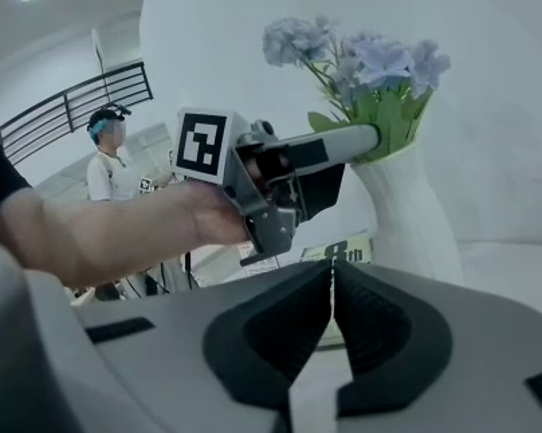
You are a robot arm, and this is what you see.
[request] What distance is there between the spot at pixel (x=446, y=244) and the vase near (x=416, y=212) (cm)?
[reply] 6.1
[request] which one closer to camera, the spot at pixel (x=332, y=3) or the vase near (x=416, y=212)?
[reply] vase near (x=416, y=212)
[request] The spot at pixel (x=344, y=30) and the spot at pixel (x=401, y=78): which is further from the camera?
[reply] spot at pixel (x=344, y=30)
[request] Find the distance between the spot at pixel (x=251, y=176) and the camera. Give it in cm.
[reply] 18.1
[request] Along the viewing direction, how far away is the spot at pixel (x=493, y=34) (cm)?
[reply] 7.0
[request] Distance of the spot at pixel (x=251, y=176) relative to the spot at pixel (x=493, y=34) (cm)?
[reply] 31.6
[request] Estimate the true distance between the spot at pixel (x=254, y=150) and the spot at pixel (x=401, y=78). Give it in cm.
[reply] 14.2
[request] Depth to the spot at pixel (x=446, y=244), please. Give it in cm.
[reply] 17.6
